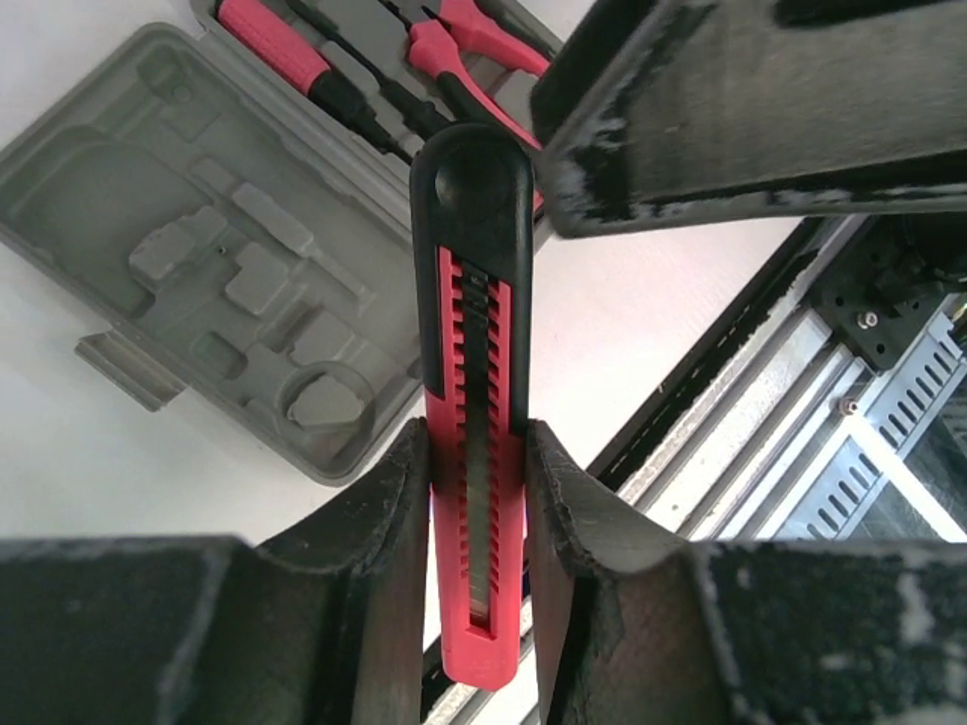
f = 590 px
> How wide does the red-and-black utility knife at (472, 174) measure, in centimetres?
2.3
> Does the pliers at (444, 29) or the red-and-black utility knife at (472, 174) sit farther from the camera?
pliers
